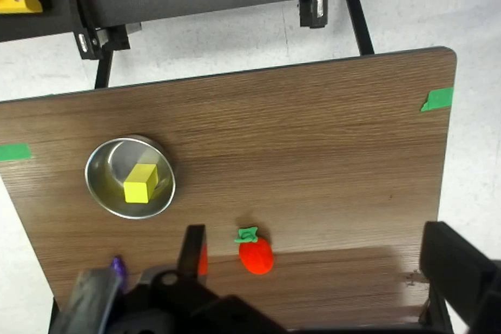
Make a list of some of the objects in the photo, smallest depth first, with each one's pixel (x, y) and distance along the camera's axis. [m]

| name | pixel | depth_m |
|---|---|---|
| yellow plastic object | [139, 185] | 0.522 |
| silver metal bowl | [106, 169] | 0.566 |
| red object | [257, 257] | 0.581 |
| purple object | [117, 264] | 0.648 |

